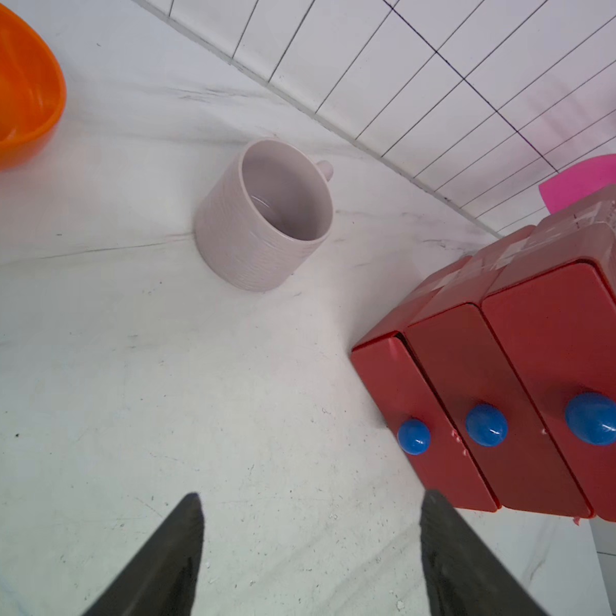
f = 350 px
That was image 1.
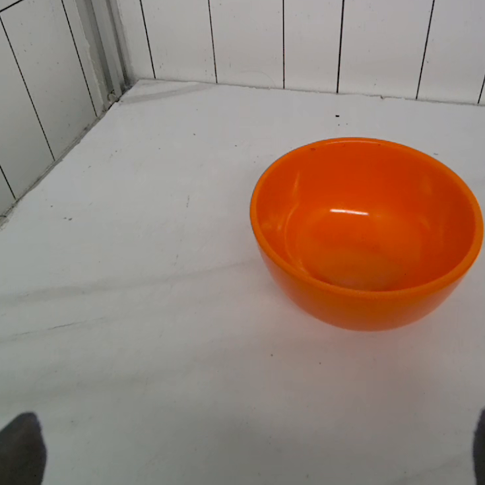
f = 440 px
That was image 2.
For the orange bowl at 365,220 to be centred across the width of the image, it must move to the left.
